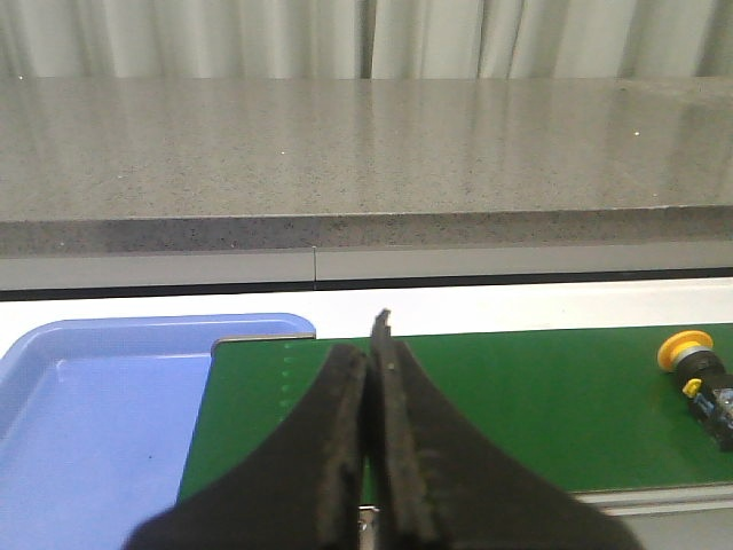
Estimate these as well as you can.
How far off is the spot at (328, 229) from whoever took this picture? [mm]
580
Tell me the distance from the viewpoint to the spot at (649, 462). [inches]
13.1
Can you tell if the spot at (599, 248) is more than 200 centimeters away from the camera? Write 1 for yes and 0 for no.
0
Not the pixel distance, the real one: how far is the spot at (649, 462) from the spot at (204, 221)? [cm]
42.7
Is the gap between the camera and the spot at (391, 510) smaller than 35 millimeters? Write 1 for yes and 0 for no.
0
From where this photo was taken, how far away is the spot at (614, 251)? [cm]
62.5
